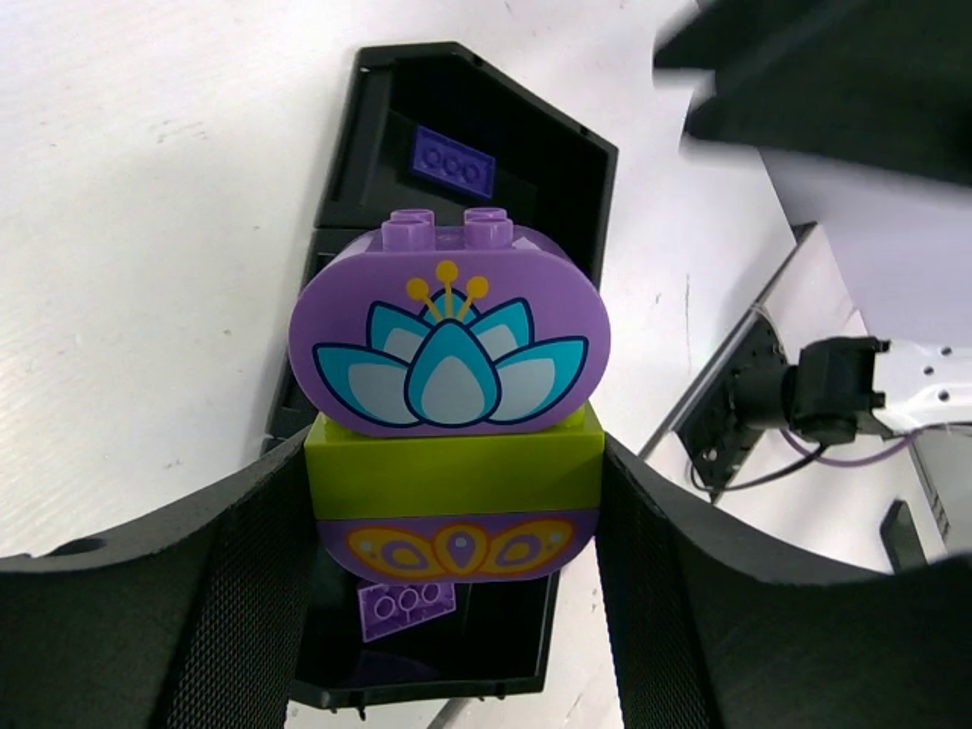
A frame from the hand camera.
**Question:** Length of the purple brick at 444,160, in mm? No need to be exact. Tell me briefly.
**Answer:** It measures roughly 63 millimetres.

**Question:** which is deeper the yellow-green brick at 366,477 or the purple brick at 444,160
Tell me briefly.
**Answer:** The purple brick is further away.

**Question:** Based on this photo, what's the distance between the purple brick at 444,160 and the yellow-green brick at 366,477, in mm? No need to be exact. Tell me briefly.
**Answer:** Around 333 millimetres, point to point.

